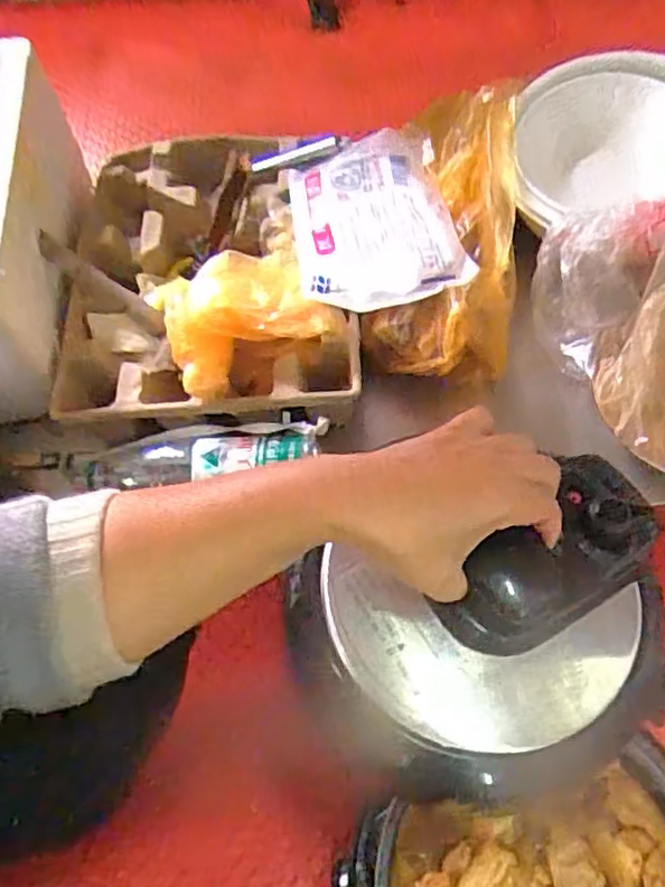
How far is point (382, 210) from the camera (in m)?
0.653
